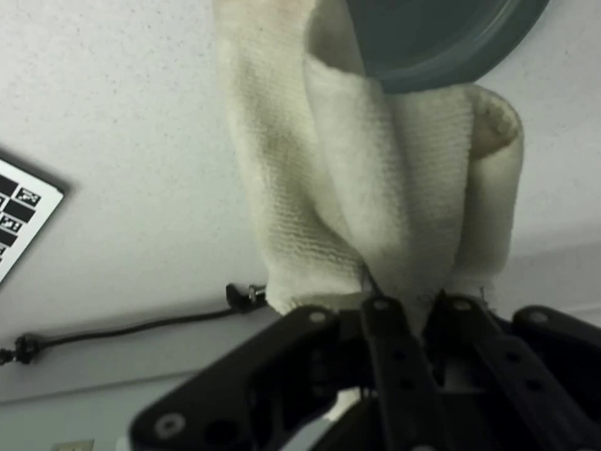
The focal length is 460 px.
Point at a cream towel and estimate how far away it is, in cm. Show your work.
Position in the image: (382, 173)
Opposite edges: (239, 164), (521, 164)
Span in the image = 521 - 239 = 282 px
Actual span: about 9.3 cm
Depth = focal length * actual span / span in the image = 460 * 9.3 / 282 = 15.2 cm
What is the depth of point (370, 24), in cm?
41.4
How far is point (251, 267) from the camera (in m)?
0.70
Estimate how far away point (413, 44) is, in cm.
42.7
